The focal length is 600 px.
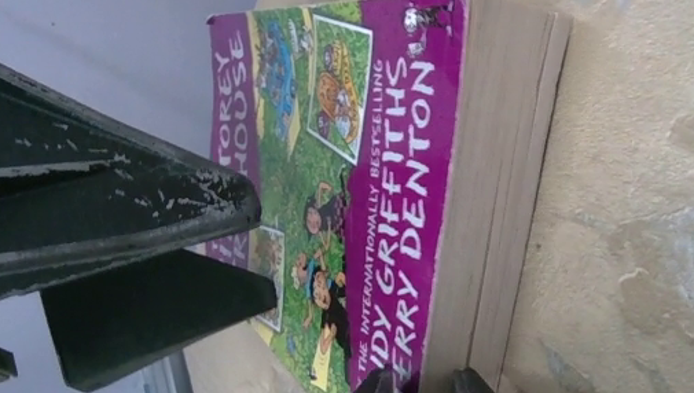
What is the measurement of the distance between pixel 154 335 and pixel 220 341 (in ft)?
0.495

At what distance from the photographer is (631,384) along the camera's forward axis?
119 millimetres

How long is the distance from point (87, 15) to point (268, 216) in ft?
0.633

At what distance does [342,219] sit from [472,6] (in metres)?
0.078

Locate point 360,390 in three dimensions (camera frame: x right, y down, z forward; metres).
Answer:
(0.003, 0.038, 0.117)

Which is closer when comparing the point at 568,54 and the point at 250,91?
the point at 568,54

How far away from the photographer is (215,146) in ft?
0.958

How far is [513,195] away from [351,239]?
54 millimetres

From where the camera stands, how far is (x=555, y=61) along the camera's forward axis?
5.46 inches

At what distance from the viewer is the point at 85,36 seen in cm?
36.1

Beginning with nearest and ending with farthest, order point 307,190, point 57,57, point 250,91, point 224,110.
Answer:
point 307,190
point 250,91
point 224,110
point 57,57

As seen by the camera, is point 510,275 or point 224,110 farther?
point 224,110

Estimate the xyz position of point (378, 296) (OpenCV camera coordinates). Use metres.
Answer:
(0.009, 0.027, 0.163)

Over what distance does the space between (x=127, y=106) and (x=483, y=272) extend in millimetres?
306

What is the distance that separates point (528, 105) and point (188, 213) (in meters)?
0.085

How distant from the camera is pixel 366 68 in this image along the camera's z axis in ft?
0.540

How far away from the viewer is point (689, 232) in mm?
110

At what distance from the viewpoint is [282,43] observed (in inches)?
8.52

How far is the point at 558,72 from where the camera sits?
0.140 m

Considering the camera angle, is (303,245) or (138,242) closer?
(138,242)

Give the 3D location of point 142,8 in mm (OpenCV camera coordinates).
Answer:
(-114, -105, 361)

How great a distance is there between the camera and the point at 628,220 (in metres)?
0.123

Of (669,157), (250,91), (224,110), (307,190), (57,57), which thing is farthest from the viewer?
(57,57)
